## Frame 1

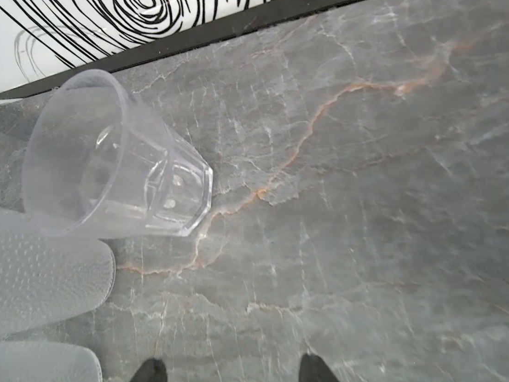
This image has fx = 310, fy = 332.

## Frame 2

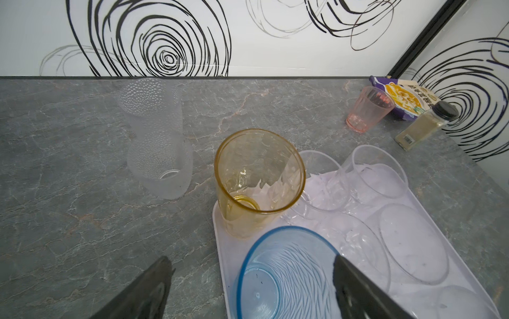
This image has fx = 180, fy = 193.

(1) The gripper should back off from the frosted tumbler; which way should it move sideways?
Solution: left
